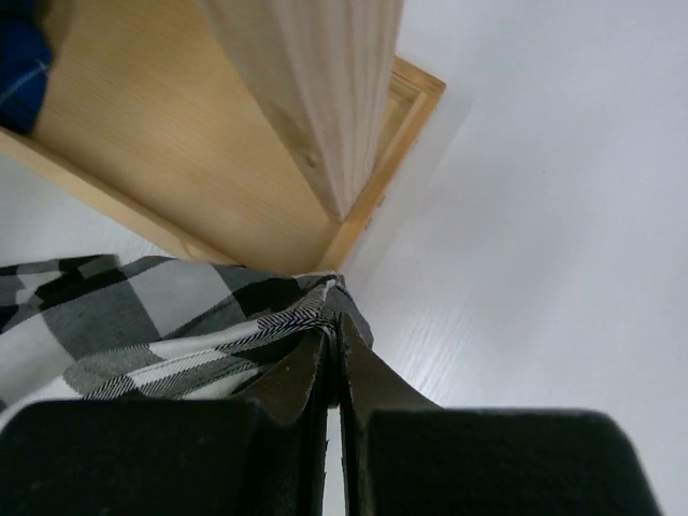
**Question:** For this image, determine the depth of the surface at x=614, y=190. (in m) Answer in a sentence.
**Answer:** The z-distance from the camera to the surface at x=614, y=190 is 0.391 metres.

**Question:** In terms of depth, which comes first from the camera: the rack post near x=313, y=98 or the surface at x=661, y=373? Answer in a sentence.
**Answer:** Out of the rack post near x=313, y=98 and the surface at x=661, y=373, closest to the camera is the rack post near x=313, y=98.

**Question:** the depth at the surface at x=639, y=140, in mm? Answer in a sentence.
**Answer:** The depth of the surface at x=639, y=140 is 390 millimetres.

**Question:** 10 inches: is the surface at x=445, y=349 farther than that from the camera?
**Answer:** Yes

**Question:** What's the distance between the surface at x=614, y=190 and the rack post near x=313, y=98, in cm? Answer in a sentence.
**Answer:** The rack post near x=313, y=98 lies at a distance from the surface at x=614, y=190 of about 39.9 centimetres.

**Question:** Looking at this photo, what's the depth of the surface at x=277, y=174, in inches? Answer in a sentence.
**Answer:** In this image, the depth of the surface at x=277, y=174 is roughly 15.6 inches.

